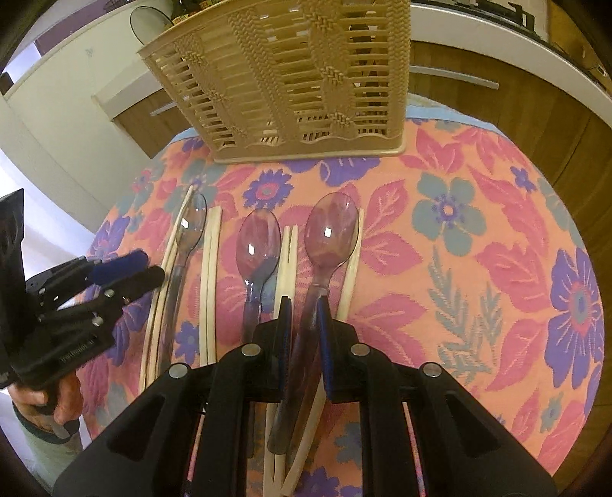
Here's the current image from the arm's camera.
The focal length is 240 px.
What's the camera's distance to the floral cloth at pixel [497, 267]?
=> Around 0.118 m
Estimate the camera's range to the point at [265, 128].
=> Around 0.167 m
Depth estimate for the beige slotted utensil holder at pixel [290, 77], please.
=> Around 0.121 m
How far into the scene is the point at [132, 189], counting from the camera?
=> Around 0.249 m
